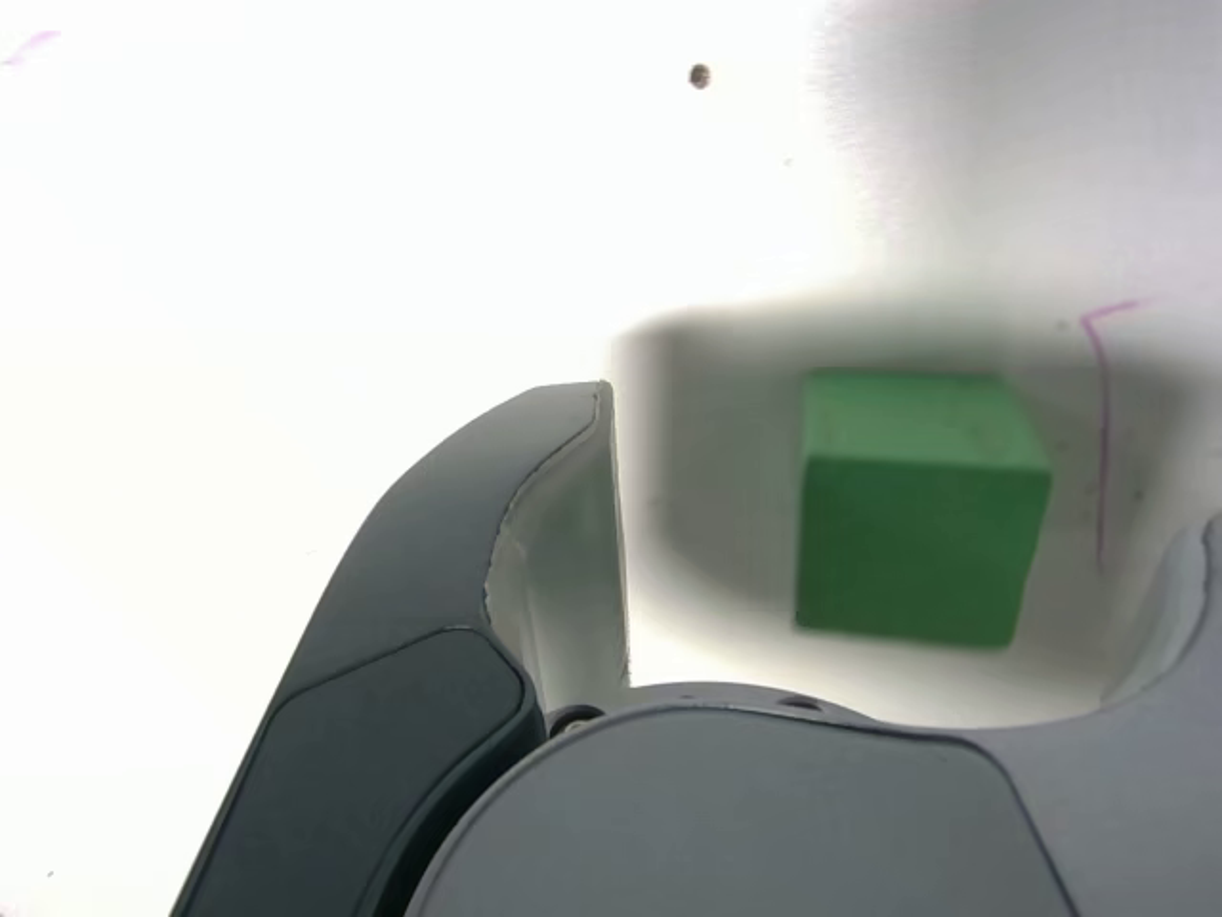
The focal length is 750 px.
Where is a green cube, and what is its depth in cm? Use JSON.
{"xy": [927, 478], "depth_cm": 12.7}
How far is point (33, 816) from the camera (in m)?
0.370
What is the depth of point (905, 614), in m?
0.139
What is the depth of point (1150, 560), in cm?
16.2
